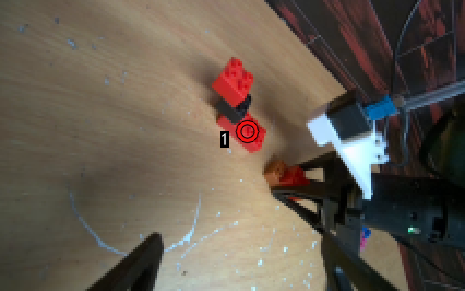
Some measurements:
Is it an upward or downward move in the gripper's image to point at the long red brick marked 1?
Up

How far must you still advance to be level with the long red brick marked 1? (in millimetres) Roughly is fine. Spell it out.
One hundred thirty millimetres

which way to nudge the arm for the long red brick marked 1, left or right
Right

